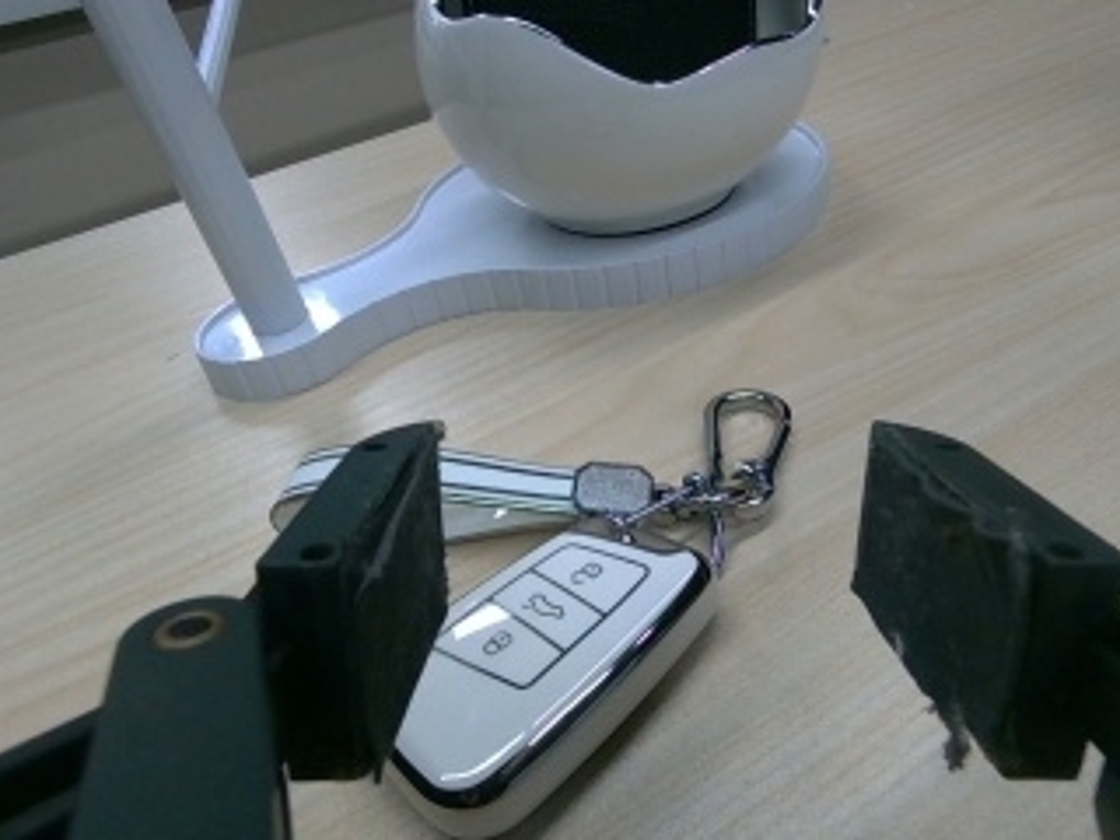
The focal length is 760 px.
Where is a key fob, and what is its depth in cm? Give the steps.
Location: (568, 635)
Edge pixels: (410, 798), (657, 535)
Apparent size = √((657 − 410)² + (798 − 535)²) = 361 px
True size ≈ 6.6 cm
Depth = focal length × true size / apparent size = 760 × 6.6 / 361 = 13.9 cm
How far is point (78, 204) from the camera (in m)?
1.219
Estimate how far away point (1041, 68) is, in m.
0.380
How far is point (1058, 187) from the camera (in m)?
0.280
